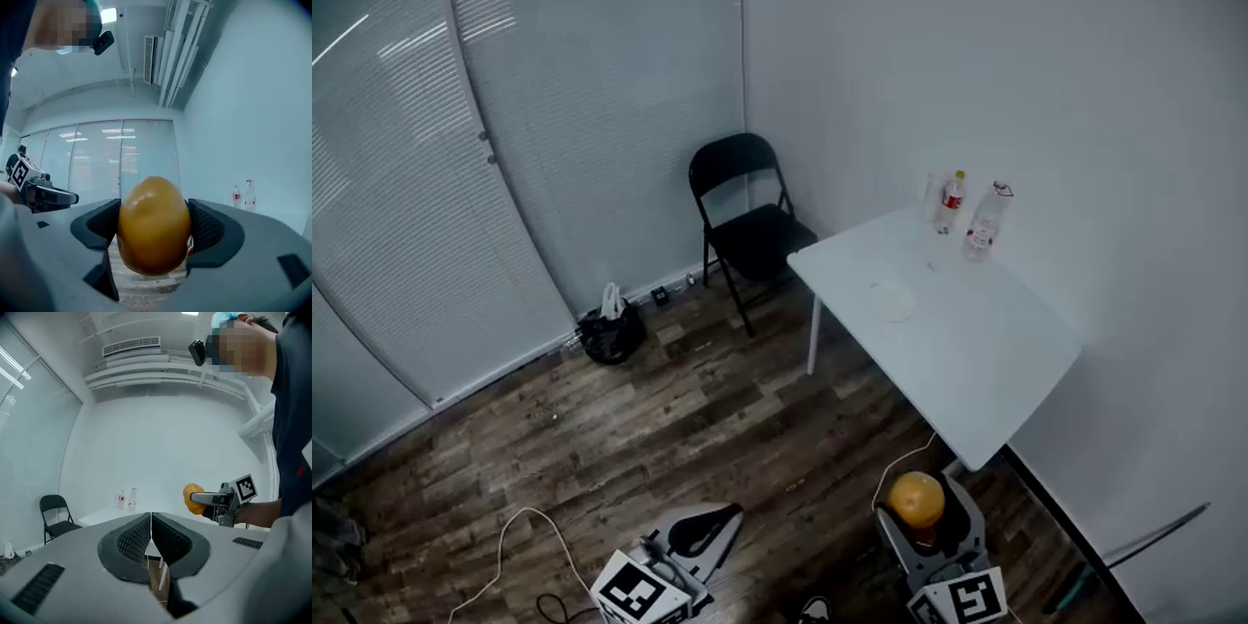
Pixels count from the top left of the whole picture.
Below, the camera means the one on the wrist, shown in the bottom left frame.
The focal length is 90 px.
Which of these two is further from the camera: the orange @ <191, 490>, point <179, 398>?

point <179, 398>

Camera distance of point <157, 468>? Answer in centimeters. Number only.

122.6

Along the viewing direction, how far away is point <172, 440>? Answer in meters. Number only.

1.290

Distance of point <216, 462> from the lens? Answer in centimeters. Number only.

120.4

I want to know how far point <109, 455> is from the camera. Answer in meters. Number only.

1.297

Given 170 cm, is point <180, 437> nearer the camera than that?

Yes

